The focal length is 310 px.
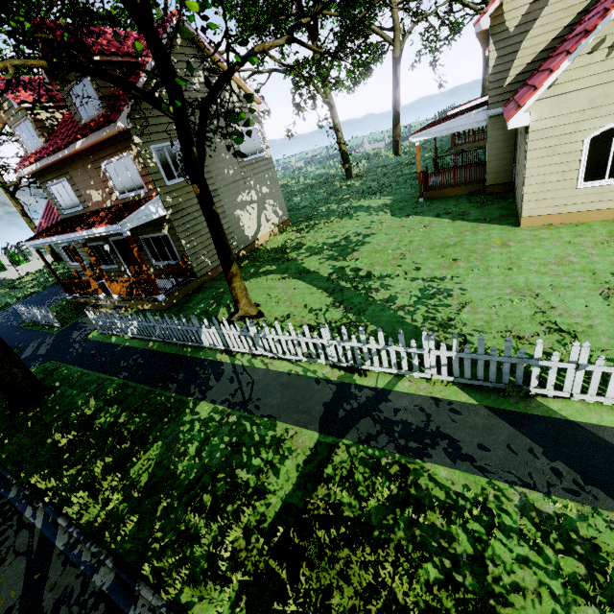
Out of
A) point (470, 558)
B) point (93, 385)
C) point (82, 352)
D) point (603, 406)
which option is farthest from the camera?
point (82, 352)

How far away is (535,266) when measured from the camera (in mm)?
7926

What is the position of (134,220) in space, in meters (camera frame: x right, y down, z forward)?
(-6.07, -3.06, 10.82)

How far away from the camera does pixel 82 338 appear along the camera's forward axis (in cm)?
1188

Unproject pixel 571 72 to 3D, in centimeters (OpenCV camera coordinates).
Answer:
(682, -605, 792)

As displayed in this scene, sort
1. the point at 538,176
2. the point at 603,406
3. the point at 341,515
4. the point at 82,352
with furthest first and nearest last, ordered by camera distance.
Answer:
the point at 82,352 → the point at 538,176 → the point at 603,406 → the point at 341,515

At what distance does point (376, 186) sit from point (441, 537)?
21876mm

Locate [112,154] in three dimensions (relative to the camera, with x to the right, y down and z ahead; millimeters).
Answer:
(-7287, -5704, 11516)

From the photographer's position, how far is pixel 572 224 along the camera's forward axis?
371 inches

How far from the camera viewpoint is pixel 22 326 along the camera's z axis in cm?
1511

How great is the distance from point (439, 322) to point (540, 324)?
6.09 feet

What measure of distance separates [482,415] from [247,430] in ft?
13.4

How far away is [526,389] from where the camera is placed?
195 inches

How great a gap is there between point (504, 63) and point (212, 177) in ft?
41.1

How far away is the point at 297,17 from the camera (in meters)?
27.4

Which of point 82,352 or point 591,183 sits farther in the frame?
point 82,352

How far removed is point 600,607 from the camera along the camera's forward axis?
2928mm

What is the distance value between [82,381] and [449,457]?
9.86 m

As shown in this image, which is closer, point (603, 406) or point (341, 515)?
point (341, 515)

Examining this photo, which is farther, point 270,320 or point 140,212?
point 140,212

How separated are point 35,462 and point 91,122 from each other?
35.8ft

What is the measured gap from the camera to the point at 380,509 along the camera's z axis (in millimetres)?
4125

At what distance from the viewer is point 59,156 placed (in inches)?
481
